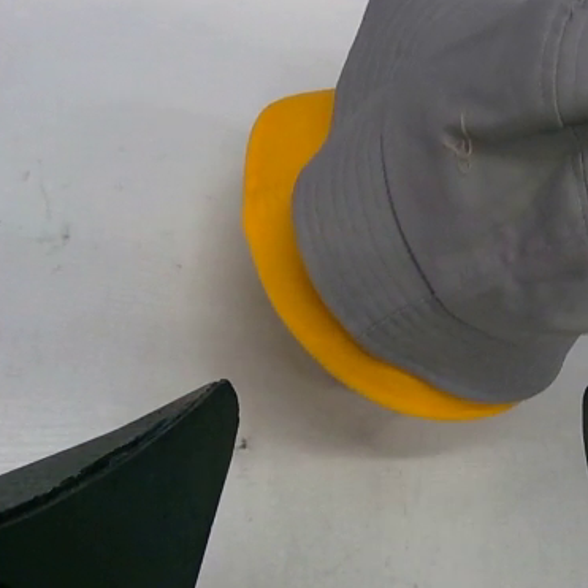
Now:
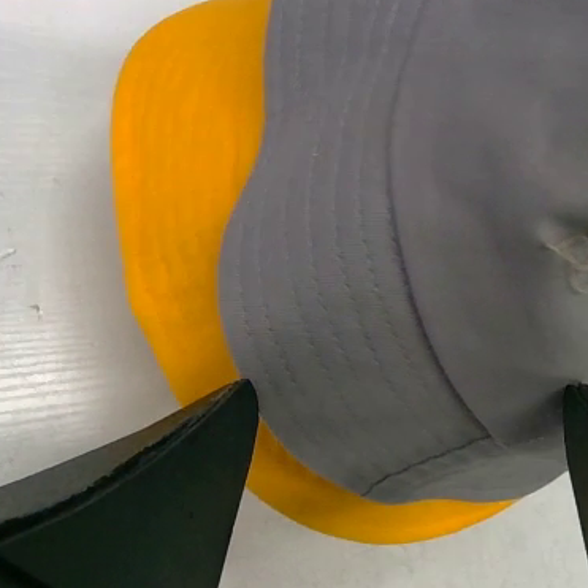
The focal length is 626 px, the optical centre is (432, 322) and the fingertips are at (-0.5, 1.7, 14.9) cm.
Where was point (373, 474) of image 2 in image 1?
[367, 322]
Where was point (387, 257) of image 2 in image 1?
[378, 171]
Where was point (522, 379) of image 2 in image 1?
[443, 238]
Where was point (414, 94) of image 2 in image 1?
[400, 96]
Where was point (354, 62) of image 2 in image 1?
[378, 91]
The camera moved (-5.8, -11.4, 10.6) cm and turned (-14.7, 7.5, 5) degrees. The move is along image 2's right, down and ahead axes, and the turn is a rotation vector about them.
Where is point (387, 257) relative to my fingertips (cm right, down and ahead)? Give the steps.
Match in image 1: (378, 171)
Lens distortion: small
Without the rotation = (378, 171) rotated by (14.7, -7.5, -5) degrees = (261, -10)
Parallax in y = -10 - 257 = -267 px
Pixels from centre = -10 - 322 = -332 px
Depth = (focal length * move down - pixels from centre * move ahead) / parallax = (626 * (-11.4) - (-332) * 10.6) / (-267) = (-7136.4 - (-3519.2)) / (-267) = -3617.2 / (-267) = 13.5 cm
Right of the camera = (x - centre x) * depth / focal length = (387 - 432) * 13.5 / 626 = -1.0 cm
Down from the camera = (y - centre y) * depth / focal length = (257 - 322) * 13.5 / 626 = -1.4 cm
From the fingertips = (right, down, depth) - fingertips = (-1.0, -1.4, 13.5) - (-0.5, 1.7, 14.9) = (-0.5, -3.1, -1.4) cm
Between the fingers? no
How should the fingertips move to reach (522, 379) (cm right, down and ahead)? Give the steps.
Match in image 1: (443, 238)
Lens distortion: small
Without the rotation = (443, 238) rotated by (14.7, -7.5, -5) degrees = (343, 66)
Parallax in y = 66 - 379 = -313 px
Pixels from centre = 66 - 322 = -256 px
Depth = (focal length * move down - pixels from centre * move ahead) / parallax = (626 * (-11.4) - (-256) * 10.6) / (-313) = (-7136.4 - (-2713.6)) / (-313) = -4422.8 / (-313) = 14.1 cm
Right of the camera = (x - centre x) * depth / focal length = (522 - 432) * 14.1 / 626 = 2.0 cm
Down from the camera = (y - centre y) * depth / focal length = (379 - 322) * 14.1 / 626 = 1.3 cm
From the fingertips = (right, down, depth) - fingertips = (2.0, 1.3, 14.1) - (-0.5, 1.7, 14.9) = (2.5, -0.4, -0.8) cm
Between the fingers? maybe
